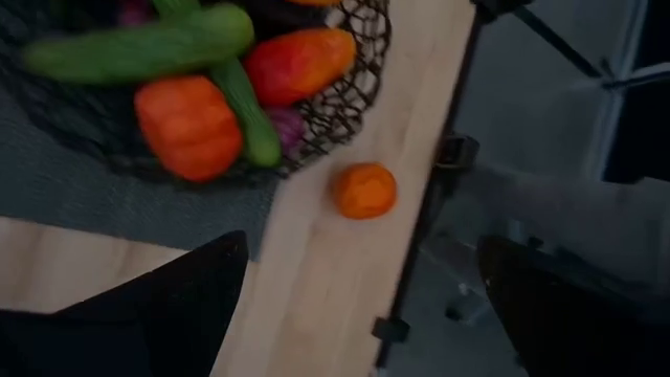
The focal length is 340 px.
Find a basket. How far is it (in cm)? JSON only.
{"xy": [85, 114], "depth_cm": 28.5}
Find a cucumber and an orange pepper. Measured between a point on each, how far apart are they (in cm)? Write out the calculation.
Cucumber: at (173, 46), depth ≈ 22.3 cm
Orange pepper: at (192, 132), depth ≈ 22.0 cm
Gap across the image ≈ 5.9 cm
Depth gap = 22.3 - 22.0 = 0.3 cm
Total distance = √(gap across the image² + depth gap²) = √(5.9² + 0.3²) = 5.9 cm
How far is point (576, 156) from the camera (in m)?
1.973
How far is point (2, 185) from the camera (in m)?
0.294
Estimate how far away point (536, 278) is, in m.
0.082
